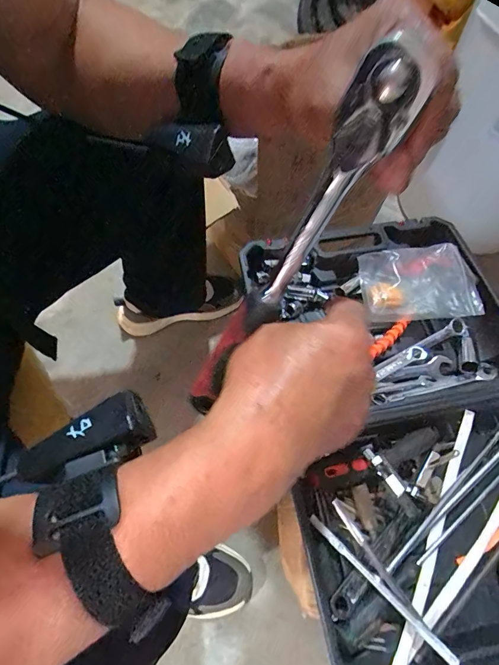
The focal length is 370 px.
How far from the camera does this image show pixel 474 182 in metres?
0.648

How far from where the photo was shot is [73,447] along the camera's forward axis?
0.201 meters

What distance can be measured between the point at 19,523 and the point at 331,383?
0.155 meters

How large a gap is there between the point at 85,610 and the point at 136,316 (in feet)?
1.969

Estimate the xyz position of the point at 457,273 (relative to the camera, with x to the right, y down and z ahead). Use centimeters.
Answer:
(27.6, -7.8, 48.5)

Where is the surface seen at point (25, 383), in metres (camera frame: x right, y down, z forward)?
(-0.314, 0.071, 0.512)

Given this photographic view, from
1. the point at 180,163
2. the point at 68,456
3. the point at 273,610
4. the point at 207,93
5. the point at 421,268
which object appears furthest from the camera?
the point at 273,610

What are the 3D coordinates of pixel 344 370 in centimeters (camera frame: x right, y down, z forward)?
(4.9, 2.0, 19.1)

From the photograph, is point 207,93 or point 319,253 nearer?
point 207,93

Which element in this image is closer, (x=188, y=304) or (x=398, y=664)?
(x=398, y=664)

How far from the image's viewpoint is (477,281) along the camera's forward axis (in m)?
0.480

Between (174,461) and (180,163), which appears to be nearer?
(174,461)

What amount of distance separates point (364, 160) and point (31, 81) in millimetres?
278

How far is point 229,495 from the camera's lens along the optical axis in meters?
0.160

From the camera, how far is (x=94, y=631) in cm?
15.6

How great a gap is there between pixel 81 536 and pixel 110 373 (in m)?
0.638

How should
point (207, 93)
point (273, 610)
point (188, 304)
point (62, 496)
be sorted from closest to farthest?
1. point (62, 496)
2. point (207, 93)
3. point (273, 610)
4. point (188, 304)

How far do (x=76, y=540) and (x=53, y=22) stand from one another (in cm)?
35.2

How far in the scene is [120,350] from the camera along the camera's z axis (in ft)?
2.512

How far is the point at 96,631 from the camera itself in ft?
0.512

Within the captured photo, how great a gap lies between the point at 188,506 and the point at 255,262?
0.434 metres

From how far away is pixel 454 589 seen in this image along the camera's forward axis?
1.334 ft

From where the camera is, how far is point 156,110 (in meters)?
0.280
